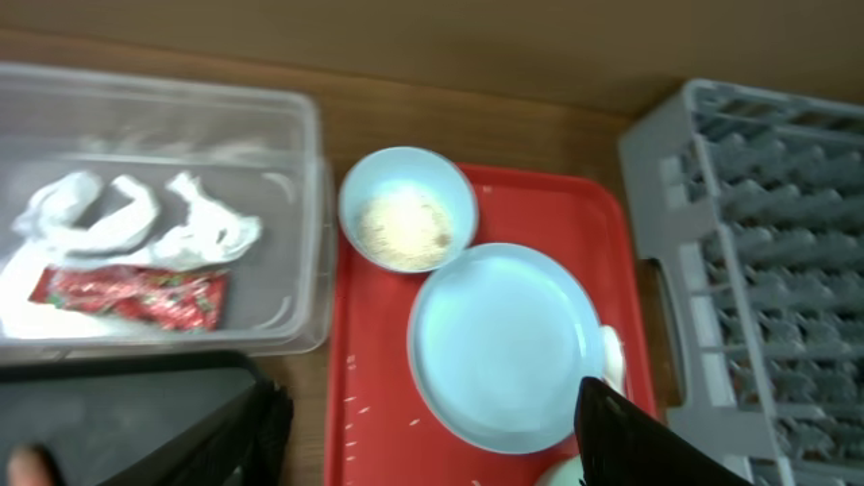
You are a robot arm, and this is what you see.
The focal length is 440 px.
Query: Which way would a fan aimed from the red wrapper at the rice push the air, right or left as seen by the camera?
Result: right
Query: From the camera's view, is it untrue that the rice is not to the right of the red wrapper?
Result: yes
